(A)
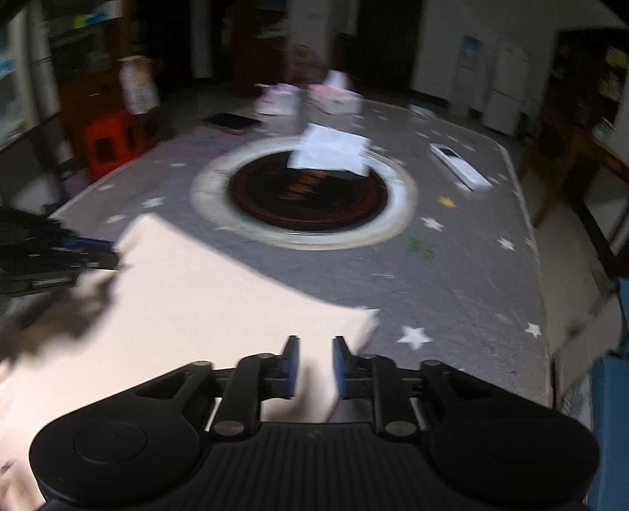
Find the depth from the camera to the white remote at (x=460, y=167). About 0.5 m
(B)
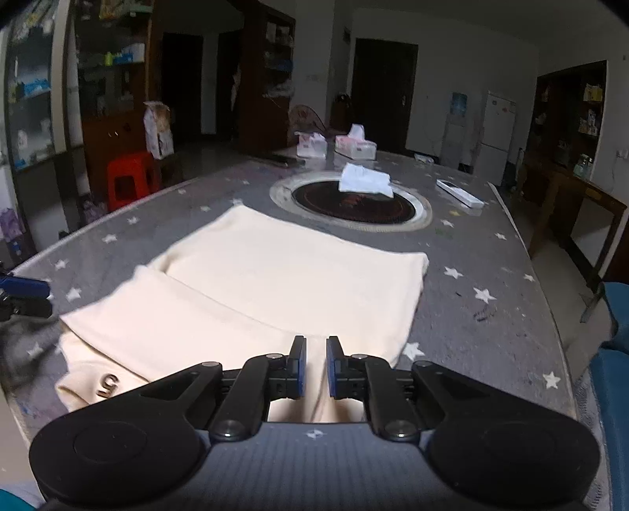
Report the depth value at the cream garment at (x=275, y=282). About 0.3 m
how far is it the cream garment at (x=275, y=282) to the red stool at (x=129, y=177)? About 1.9 m
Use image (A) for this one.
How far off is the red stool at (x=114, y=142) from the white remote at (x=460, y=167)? About 1.9 m
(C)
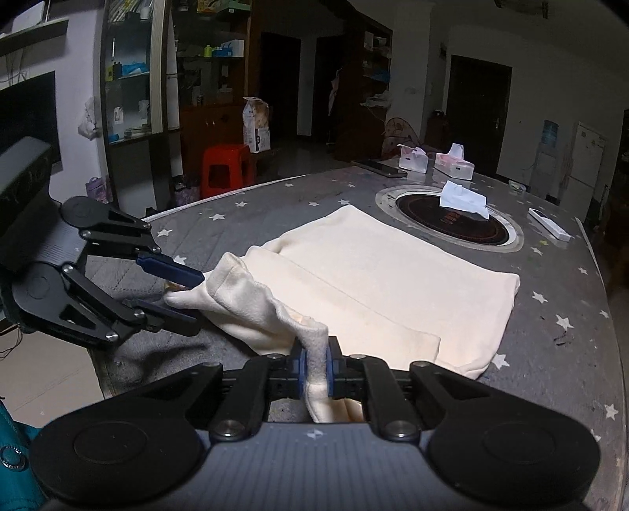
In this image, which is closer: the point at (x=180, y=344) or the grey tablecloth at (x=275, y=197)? The point at (x=180, y=344)
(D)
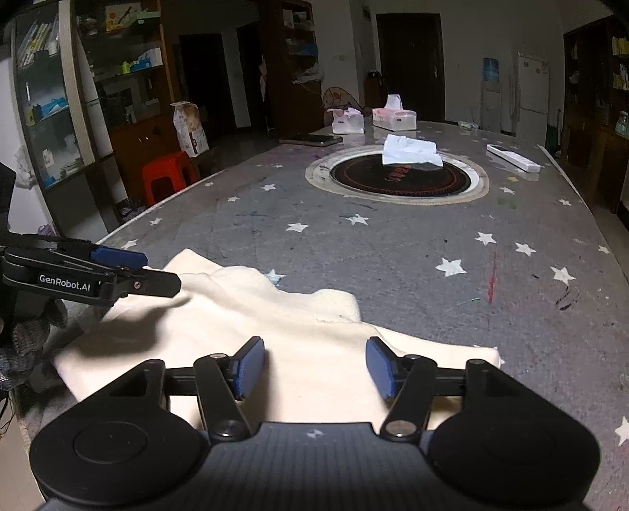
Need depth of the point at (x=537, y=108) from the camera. About 2.7 m
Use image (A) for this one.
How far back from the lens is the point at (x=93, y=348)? About 0.2 m
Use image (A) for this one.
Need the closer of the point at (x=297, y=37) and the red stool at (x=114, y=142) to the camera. The red stool at (x=114, y=142)
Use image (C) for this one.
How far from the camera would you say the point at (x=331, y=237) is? About 0.4 m
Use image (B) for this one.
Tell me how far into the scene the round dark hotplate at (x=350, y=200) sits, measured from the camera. About 0.5 m
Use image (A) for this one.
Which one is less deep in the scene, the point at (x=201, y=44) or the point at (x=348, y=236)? The point at (x=348, y=236)
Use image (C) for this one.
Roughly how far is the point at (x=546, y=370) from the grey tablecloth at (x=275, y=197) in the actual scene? About 0.5 m
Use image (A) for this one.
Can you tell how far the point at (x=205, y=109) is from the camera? About 2.8 m
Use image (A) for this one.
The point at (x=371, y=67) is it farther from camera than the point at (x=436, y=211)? Yes
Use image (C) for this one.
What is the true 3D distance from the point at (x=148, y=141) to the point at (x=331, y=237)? About 1.9 m
